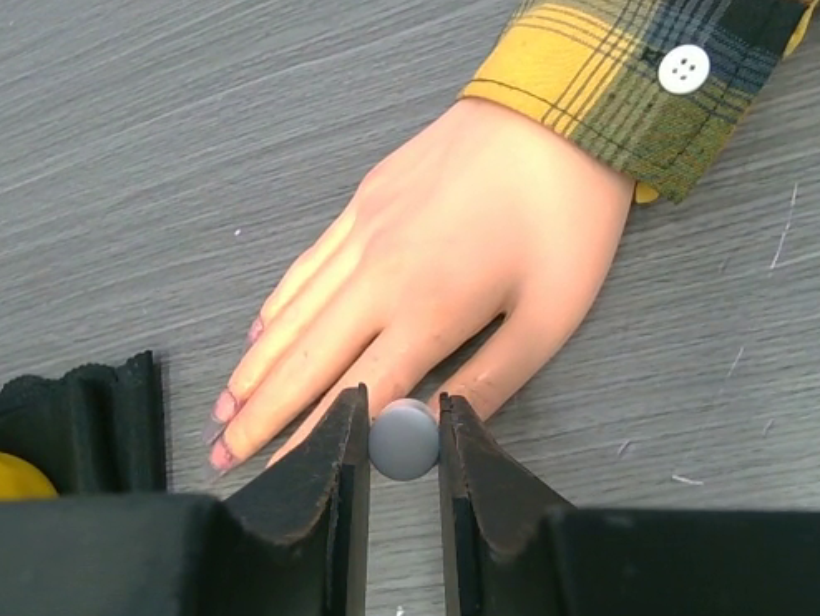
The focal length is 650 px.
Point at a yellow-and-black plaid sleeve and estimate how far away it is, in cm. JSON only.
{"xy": [651, 53], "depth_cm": 17.2}
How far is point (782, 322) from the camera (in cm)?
18.6
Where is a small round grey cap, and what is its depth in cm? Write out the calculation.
Position in the image: (404, 440)
Edges: (404, 399), (404, 480)
Size in pixels = 480 − 399 = 81 px
Actual size ≈ 1.7 cm
Depth = focal length × actual size ÷ size in pixels = 650 × 1.7 ÷ 81 = 13.6 cm
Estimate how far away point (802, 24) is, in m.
0.162
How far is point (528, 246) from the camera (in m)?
0.182
